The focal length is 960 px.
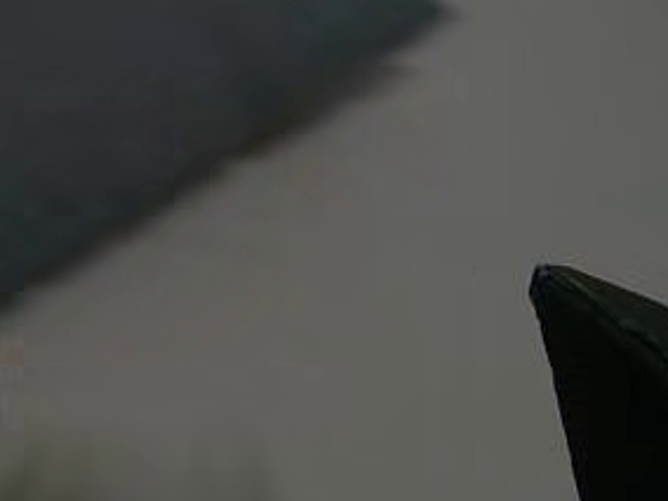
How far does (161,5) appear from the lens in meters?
0.344

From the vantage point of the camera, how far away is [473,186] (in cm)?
47.0

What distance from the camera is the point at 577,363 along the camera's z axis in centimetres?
10.9

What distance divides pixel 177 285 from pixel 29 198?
9.7 cm

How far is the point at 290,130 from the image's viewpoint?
1.489 feet

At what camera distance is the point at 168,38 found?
13.47 inches

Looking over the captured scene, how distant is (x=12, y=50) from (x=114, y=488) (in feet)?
0.544

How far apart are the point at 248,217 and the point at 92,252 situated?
2.86 inches

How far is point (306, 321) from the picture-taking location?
1.352 feet

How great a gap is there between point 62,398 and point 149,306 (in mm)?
52

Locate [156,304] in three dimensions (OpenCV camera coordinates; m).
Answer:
(-0.074, 0.023, 0.392)

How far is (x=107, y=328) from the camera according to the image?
381 mm

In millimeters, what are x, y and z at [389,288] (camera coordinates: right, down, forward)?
(23, 16, 431)

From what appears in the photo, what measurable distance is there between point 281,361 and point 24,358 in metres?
0.105

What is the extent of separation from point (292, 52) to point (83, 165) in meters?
0.099

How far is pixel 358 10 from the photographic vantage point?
0.395m

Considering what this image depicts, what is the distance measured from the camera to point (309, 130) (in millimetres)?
457

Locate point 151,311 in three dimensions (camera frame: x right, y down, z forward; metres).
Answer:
(-0.076, 0.026, 0.390)
